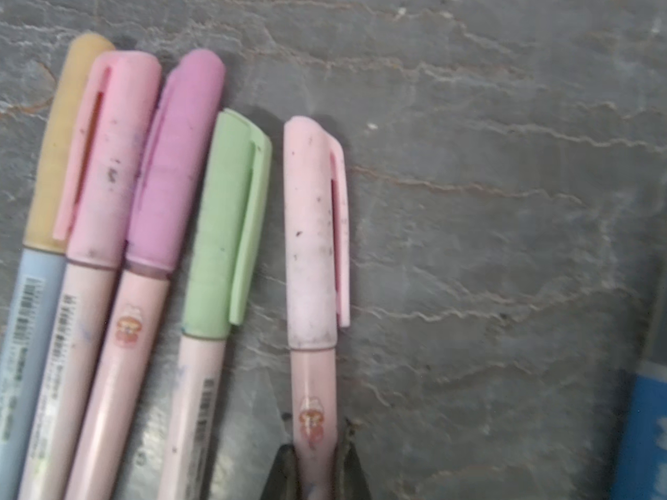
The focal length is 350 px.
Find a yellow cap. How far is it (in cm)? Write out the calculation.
Location: (91, 43)
Endpoints: (40, 249), (93, 33)
Span in pixels = √((93 − 40)² + (249 − 33)²) = 222 px
Physical span ≈ 5.9 cm
Depth = focal length × physical span ÷ span in pixels = 350 × 5.9 ÷ 222 = 9.3 cm
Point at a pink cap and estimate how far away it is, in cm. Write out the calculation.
Location: (192, 93)
Endpoints: (146, 265), (202, 49)
Span in pixels = √((202 − 146)² + (265 − 49)²) = 223 px
Physical span ≈ 5.8 cm
Depth = focal length × physical span ÷ span in pixels = 350 × 5.8 ÷ 223 = 9.1 cm
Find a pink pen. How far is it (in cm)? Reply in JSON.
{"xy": [122, 86], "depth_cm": 9.7}
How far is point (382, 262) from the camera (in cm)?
10.3
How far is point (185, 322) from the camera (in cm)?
9.4
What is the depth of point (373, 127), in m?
0.106
